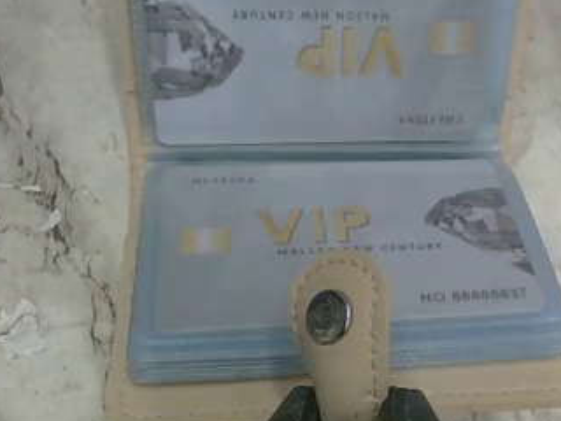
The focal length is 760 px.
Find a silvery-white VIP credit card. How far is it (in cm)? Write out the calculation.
Pixel: (311, 44)
Edges: (139, 21), (512, 21)
Size in the image = 512 - 139 = 373 px
Real size ≈ 9.0 cm
Depth = focal length · real size / size in the image = 760 · 9.0 / 373 = 18.3 cm
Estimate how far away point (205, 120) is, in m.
0.19
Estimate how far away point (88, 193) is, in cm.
19.8
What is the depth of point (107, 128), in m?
0.20
